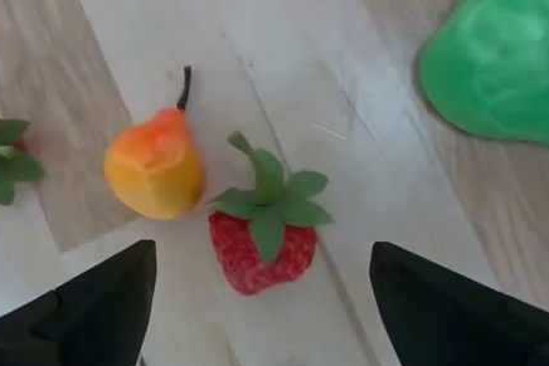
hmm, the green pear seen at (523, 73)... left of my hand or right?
Confirmed: right.
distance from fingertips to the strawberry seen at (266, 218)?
10 millimetres from the fingertips.
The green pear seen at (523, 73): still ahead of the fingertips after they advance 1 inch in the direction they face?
no
